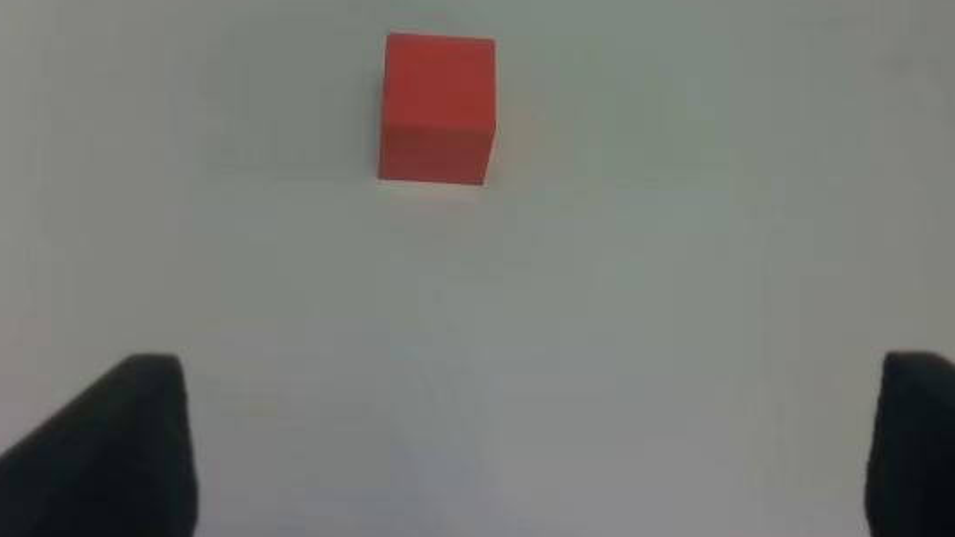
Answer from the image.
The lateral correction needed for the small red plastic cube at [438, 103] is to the left.
